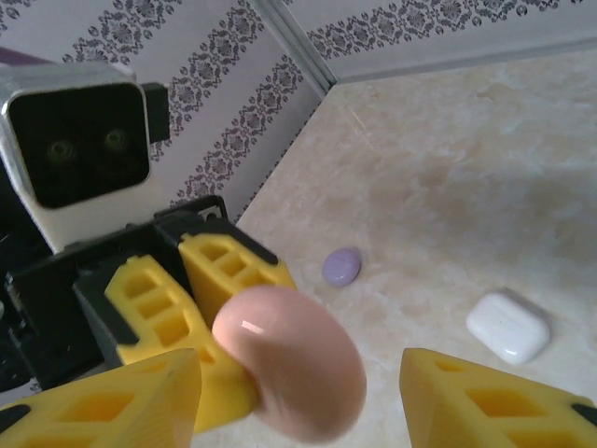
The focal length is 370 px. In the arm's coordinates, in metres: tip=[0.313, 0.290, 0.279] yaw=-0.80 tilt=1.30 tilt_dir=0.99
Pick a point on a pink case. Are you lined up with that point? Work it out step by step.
Pink case: pixel (289, 359)
Going straight down, the gripper lands at: (301, 366)
Gap right in the picture ~ -0.001 m
Gap up in the picture ~ 0.001 m
Picture right, in the arm's axes = (cos(yaw), sin(yaw)) = (cos(-0.80), sin(-0.80)) = (0.697, -0.717)
Picture up, in the arm's axes = (-sin(yaw), cos(yaw)) = (0.717, 0.697)
Move = gap right * picture right + gap up * picture up = -0.001 * (0.697, -0.717) + 0.001 * (0.717, 0.697) = (0.000, 0.001) m
Goal = tip + move = (0.313, 0.290) + (0.000, 0.001) = (0.313, 0.291) m
Length of the move = sqrt(0.000**2 + 0.001**2) = 0.001 m
Lined up (within 0.02 m)? 0.001 < 0.02, so yes
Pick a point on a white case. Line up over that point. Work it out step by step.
White case: pixel (507, 325)
Going straight down, the gripper lands at: (301, 366)
Gap right in the picture ~ 0.029 m
Gap up in the picture ~ 0.111 m
Picture right, in the arm's axes = (cos(yaw), sin(yaw)) = (cos(-0.80), sin(-0.80)) = (0.697, -0.717)
Picture up, in the arm's axes = (-sin(yaw), cos(yaw)) = (0.717, 0.697)
Move = gap right * picture right + gap up * picture up = 0.029 * (0.697, -0.717) + 0.111 * (0.717, 0.697) = (0.100, 0.057) m
Goal = tip + move = (0.313, 0.290) + (0.100, 0.057) = (0.413, 0.347) m
Length of the move = sqrt(0.100**2 + 0.057**2) = 0.115 m
Already lined up (within 0.02 m)? 0.115 >= 0.02, so no
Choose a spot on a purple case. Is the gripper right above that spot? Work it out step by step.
Purple case: pixel (341, 266)
Going straight down, the gripper lands at: (301, 366)
Gap right in the picture ~ -0.117 m (as if seen from straight overhead; perspective puts the point's pixel right of the landing spot)
Gap up in the picture ~ 0.242 m
Picture right, in the arm's axes = (cos(yaw), sin(yaw)) = (cos(-0.80), sin(-0.80)) = (0.697, -0.717)
Picture up, in the arm's axes = (-sin(yaw), cos(yaw)) = (0.717, 0.697)
Move = gap right * picture right + gap up * picture up = -0.117 * (0.697, -0.717) + 0.242 * (0.717, 0.697) = (0.092, 0.253) m
Goal = tip + move = (0.313, 0.290) + (0.092, 0.253) = (0.405, 0.543) m
Length of the move = sqrt(0.092**2 + 0.253**2) = 0.269 m
Lined up (within 0.02 m)? 0.269 >= 0.02, so no
